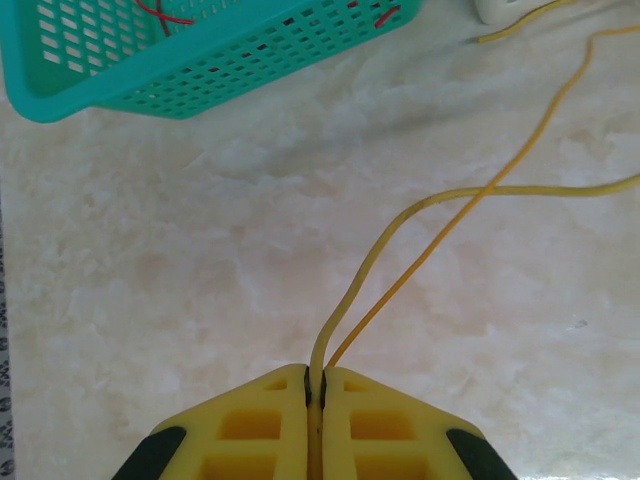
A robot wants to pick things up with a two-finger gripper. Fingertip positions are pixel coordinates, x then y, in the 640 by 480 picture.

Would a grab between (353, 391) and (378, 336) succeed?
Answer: No

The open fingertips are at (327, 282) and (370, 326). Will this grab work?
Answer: Yes

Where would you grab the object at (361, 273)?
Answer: [[329, 281], [374, 317]]

